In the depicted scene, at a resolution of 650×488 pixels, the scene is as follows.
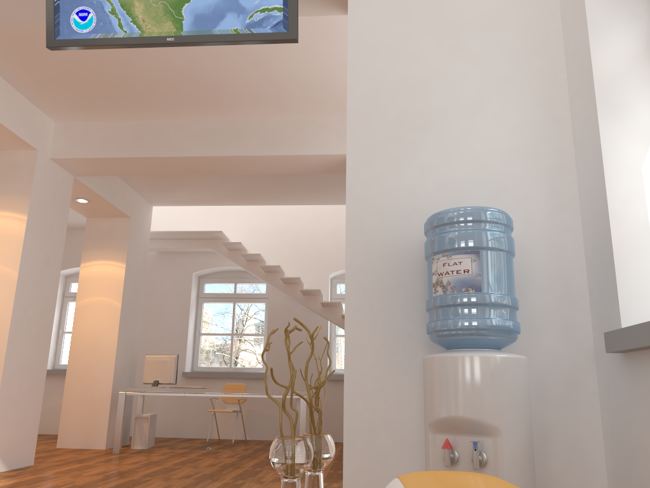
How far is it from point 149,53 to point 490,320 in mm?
3702

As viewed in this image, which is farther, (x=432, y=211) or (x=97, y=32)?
(x=97, y=32)

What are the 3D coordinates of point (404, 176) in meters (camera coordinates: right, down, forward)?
(0.40, -0.34, 2.80)

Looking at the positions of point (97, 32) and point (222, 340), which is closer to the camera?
point (97, 32)

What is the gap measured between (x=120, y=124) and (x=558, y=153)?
450cm

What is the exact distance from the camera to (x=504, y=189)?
2.74 meters

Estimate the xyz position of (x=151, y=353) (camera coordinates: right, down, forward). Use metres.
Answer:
(-2.82, 1.78, 9.15)

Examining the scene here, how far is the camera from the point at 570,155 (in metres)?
2.76

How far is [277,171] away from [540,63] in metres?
3.47

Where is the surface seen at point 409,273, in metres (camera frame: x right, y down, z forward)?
(0.40, 0.14, 2.68)

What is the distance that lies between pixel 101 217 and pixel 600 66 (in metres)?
6.76

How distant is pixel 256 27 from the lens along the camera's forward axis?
2998 mm

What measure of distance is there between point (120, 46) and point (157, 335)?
6.85 meters

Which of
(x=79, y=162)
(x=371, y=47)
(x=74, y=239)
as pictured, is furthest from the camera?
(x=74, y=239)

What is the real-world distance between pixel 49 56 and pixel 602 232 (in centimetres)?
441

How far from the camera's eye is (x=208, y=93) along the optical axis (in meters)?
5.20

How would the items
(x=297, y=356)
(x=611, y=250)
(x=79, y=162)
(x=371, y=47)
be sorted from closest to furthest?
(x=611, y=250), (x=371, y=47), (x=79, y=162), (x=297, y=356)

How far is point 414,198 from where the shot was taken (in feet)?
9.08

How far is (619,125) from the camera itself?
2.46 m

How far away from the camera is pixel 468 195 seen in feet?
9.02

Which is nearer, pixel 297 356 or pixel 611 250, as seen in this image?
pixel 611 250

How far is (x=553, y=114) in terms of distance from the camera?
2.82 m

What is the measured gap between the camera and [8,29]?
4.33 m
